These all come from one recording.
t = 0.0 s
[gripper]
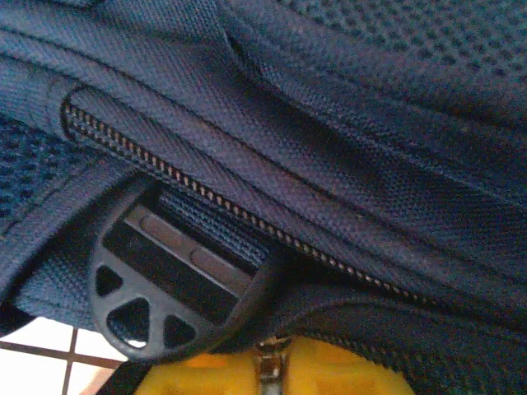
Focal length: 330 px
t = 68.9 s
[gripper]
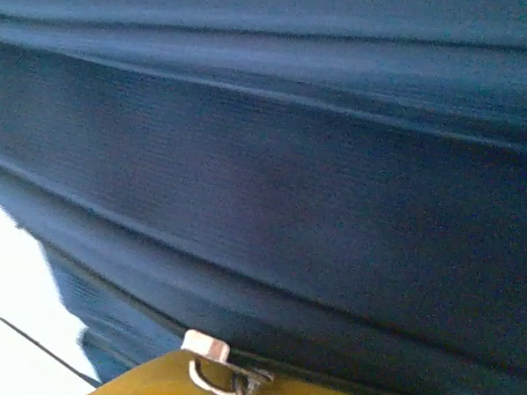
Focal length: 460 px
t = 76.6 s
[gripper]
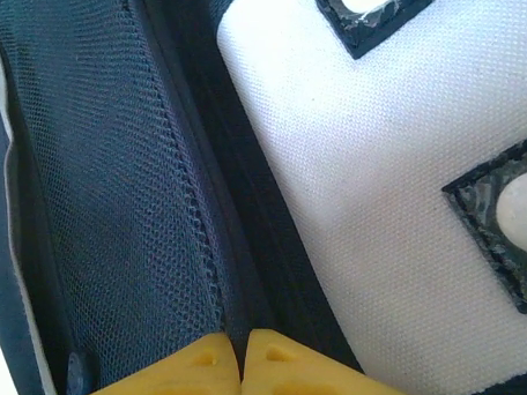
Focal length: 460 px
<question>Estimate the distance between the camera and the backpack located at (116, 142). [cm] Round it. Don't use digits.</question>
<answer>Fourteen centimetres.</answer>
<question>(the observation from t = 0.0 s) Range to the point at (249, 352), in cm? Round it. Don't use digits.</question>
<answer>Six centimetres.</answer>
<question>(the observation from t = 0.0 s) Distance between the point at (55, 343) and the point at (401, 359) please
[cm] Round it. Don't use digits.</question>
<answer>Seventeen centimetres.</answer>
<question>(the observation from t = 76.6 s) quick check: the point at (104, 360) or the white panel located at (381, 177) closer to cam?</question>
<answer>The white panel located at (381, 177).</answer>
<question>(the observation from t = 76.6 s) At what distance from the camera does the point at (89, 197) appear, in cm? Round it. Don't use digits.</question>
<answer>Fifteen centimetres.</answer>
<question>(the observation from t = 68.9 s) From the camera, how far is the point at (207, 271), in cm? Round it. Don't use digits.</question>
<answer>Seven centimetres.</answer>
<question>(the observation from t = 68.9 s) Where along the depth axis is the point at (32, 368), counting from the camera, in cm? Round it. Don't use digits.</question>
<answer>Twenty-four centimetres.</answer>
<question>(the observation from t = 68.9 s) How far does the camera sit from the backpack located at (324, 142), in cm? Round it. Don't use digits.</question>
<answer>Seven centimetres.</answer>
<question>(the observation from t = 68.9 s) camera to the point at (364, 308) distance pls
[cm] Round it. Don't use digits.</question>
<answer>Seven centimetres.</answer>
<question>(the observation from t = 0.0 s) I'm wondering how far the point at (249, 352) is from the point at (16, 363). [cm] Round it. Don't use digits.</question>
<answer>Seventeen centimetres.</answer>
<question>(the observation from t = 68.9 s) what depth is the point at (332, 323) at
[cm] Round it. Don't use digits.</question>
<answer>Seven centimetres.</answer>
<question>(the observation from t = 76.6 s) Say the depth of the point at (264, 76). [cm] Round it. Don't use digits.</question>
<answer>Twelve centimetres.</answer>
